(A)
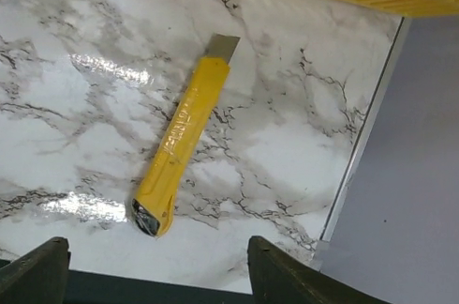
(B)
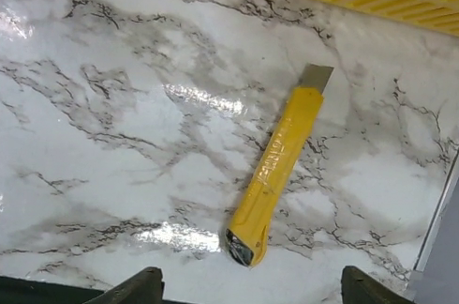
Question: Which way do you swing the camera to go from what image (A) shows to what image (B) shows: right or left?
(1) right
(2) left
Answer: (2) left

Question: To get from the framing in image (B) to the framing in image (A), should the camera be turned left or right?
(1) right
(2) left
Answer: (1) right

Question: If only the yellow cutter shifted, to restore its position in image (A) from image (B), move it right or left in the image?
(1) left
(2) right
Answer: (1) left

